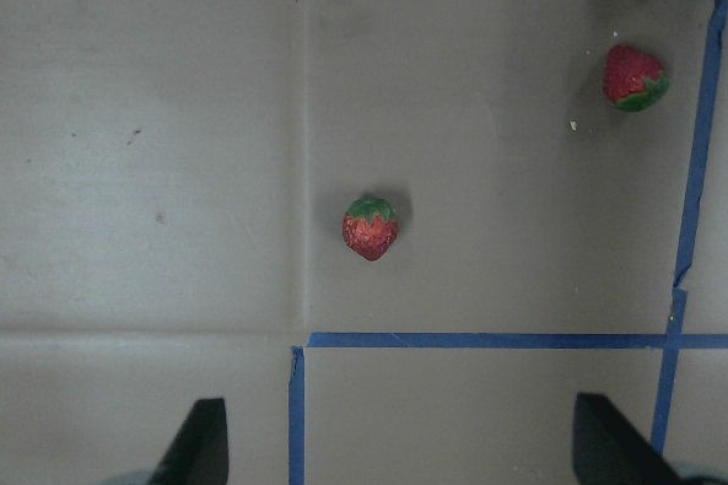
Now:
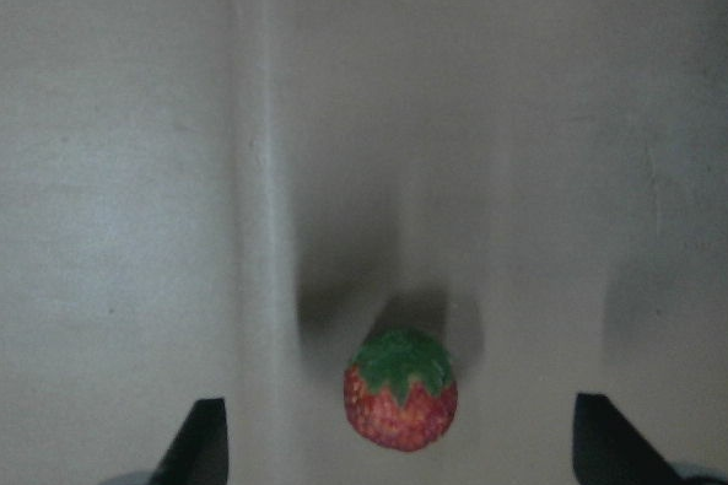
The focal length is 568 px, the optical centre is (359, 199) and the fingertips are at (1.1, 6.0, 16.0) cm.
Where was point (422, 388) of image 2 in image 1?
[380, 218]
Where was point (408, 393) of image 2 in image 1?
[372, 220]
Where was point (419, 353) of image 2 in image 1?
[378, 204]
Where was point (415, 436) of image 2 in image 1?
[377, 241]
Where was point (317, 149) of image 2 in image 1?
[329, 110]
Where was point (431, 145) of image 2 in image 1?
[384, 108]
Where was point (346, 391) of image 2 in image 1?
[344, 226]
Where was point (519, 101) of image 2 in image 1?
[426, 86]
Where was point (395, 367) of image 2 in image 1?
[366, 209]
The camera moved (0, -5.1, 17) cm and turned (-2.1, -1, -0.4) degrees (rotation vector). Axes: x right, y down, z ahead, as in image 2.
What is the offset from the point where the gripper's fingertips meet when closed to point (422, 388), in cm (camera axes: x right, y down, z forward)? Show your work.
Same point in image 1: (380, 218)
Lens distortion: small
Corrected for the turn = (380, 218) rotated by (2.1, 1, 0.4) degrees = (390, 197)
Parallax in y = 197 - 388 = -191 px
Pixels from centre = 197 - 199 = -2 px
Depth = (focal length * move down - pixels from centre * move ahead) / parallax = (568 * (-5.1) - (-2) * 17) / (-191) = (-2896.8 - (-34)) / (-191) = -2862.8 / (-191) = 15.0 cm
Right of the camera = (x - centre x) * depth / focal length = (422 - 359) * 15.0 / 568 = 1.7 cm
Down from the camera = (y - centre y) * depth / focal length = (388 - 199) * 15.0 / 568 = 5.0 cm
Offset = (right, down, depth) - fingertips = (1.7, 5.0, 15.0) - (1.1, 6.0, 16.0) = (0.6, -1.0, -1.0) cm
Between the fingers? maybe
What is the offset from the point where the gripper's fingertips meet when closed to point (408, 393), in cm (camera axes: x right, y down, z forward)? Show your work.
Same point in image 1: (372, 220)
Lens distortion: small
Corrected for the turn = (372, 220) rotated by (2.1, 1, 0.4) degrees = (382, 199)
Parallax in y = 199 - 393 = -194 px
Pixels from centre = 199 - 199 = 0 px
Depth = (focal length * move down - pixels from centre * move ahead) / parallax = (568 * (-5.1) - 0 * 17) / (-194) = (-2896.8 - 0) / (-194) = -2896.8 / (-194) = 14.9 cm
Right of the camera = (x - centre x) * depth / focal length = (408 - 359) * 14.9 / 568 = 1.3 cm
Down from the camera = (y - centre y) * depth / focal length = (393 - 199) * 14.9 / 568 = 5.1 cm
Offset = (right, down, depth) - fingertips = (1.3, 5.1, 14.9) - (1.1, 6.0, 16.0) = (0.2, -0.9, -1.1) cm
Between the fingers? maybe
